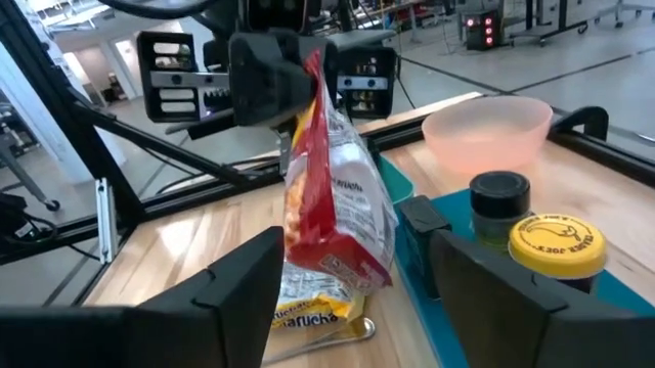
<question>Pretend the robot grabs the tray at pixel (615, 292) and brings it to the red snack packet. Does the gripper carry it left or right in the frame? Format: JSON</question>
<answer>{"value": "left"}</answer>
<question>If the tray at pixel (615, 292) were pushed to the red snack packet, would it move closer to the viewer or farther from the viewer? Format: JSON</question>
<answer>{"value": "closer"}</answer>
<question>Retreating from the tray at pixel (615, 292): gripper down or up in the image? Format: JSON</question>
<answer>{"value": "up"}</answer>
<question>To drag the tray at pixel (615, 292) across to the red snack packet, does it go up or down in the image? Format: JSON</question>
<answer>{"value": "up"}</answer>
